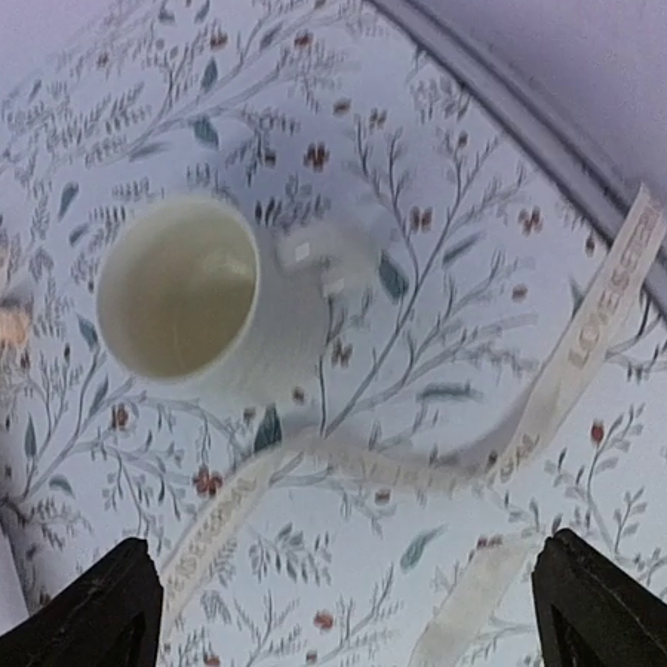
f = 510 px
**Question:** what is distance of the cream ribbon to the camera
Answer in centimeters. Leave out the unit.
**Answer:** 24.0

**Question:** fingertips to the cream mug, forward component along the approach axis only, in centimeters? Leave out the unit.
**Answer:** 20.2

**Question:** To get my fingers lined up with the cream mug, which way and how far do I move sideways, in centimeters? Leave out the unit. Positive means right.
**Answer:** -7.4

**Question:** Does the cream ribbon lie left or right of the jaws?
**Answer:** right

